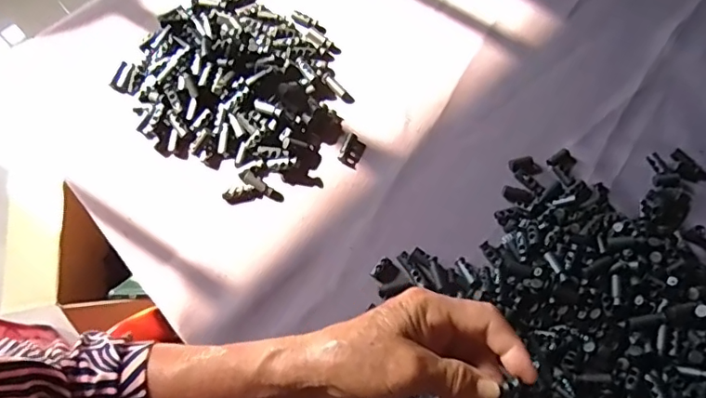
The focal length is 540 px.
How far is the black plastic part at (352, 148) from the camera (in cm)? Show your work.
Edges: (357, 136), (342, 163)
Physical size ≈ 2.5 cm
Size in pixels = √((357 − 342)² + (163 − 136)²) = 31 px
Distance from the camera = focal length × physical size ÷ size in pixels = 540 × 2.5 ÷ 31 = 43.5 cm
